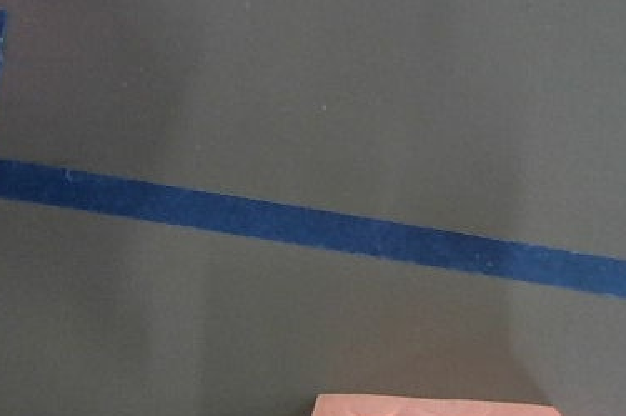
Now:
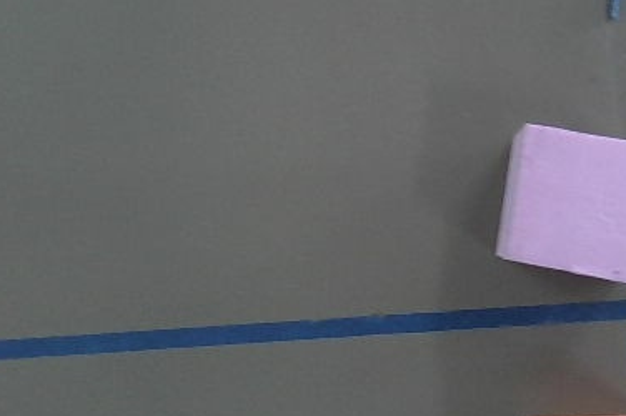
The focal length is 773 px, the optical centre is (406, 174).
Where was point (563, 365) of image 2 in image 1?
out of view
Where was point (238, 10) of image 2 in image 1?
out of view
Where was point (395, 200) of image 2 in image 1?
out of view
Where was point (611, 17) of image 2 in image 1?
out of view
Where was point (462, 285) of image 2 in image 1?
out of view
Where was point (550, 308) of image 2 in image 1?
out of view
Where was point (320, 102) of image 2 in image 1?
out of view
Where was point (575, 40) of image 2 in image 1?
out of view
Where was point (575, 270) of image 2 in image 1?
out of view
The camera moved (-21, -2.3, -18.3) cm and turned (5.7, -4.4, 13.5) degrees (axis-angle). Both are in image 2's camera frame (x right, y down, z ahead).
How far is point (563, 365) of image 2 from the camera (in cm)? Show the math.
Match in image 1: out of view, so can't triangulate
Depth ≈ 38.4 cm
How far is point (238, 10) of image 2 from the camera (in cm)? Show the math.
Match in image 1: out of view, so can't triangulate
Depth ≈ 40.2 cm
